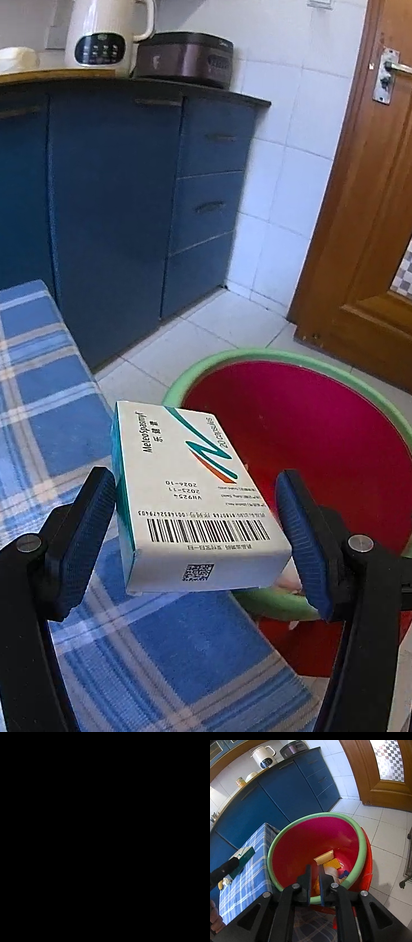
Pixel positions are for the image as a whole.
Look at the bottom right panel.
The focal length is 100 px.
Of the spot at pixel (309, 835) and the spot at pixel (297, 773), which lies nearer to the camera? Use a full sentence. -> Depth-wise, of the spot at pixel (309, 835) and the spot at pixel (297, 773), the nearer is the spot at pixel (309, 835).
For this image, determine the depth of the spot at pixel (290, 811). Use a full sentence. -> The spot at pixel (290, 811) lies at roughly 79.7 centimeters from the camera.
How far off is the spot at pixel (369, 809) from the spot at pixel (263, 797)? Use a full sentence. -> The distance from the spot at pixel (263, 797) to the spot at pixel (369, 809) is 102.1 centimeters.
